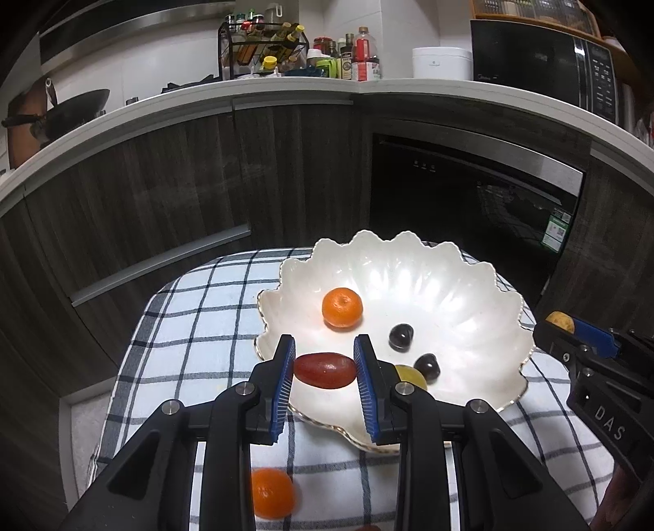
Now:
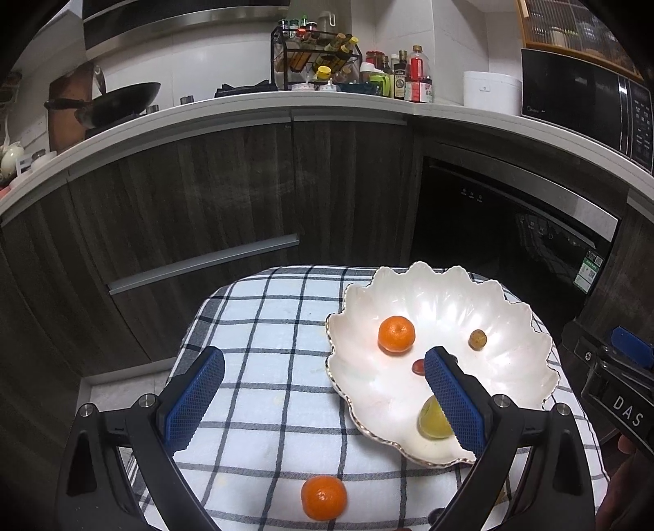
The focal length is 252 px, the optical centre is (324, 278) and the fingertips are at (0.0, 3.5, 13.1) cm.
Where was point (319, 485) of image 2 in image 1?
[258, 479]
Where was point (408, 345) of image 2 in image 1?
[356, 317]
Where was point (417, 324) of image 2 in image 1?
[367, 295]
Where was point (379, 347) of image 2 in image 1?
[324, 323]
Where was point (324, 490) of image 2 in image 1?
[264, 485]
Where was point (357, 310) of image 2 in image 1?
[296, 285]
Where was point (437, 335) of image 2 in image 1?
[391, 305]
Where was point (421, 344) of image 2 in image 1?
[372, 316]
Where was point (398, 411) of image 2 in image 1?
[346, 392]
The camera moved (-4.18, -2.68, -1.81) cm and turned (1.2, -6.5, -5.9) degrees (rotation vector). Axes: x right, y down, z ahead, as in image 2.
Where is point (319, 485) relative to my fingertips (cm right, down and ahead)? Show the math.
Same point in image 1: (258, 479)
Lens distortion: too large to triangulate
Depth by eye: about 15.1 cm
Right of the camera: about -0.4 cm
Down from the camera: about 16.6 cm
From the fingertips = (right, down, depth) - fingertips = (-0.4, 16.6, 15.1) - (0.0, 3.5, 13.1) = (-0.4, 13.1, 2.0) cm
Would the fingertips close on that exact spot? no
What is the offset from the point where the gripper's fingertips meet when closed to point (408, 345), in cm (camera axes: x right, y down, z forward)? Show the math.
Same point in image 1: (356, 317)
Lens distortion: too large to triangulate
Depth by eye: about 28.6 cm
Right of the camera: about 10.2 cm
Down from the camera: about 8.2 cm
From the fingertips = (right, down, depth) - fingertips = (10.2, 8.2, 28.6) - (0.0, 3.5, 13.1) = (10.2, 4.7, 15.5) cm
Would the fingertips close on that exact spot? no
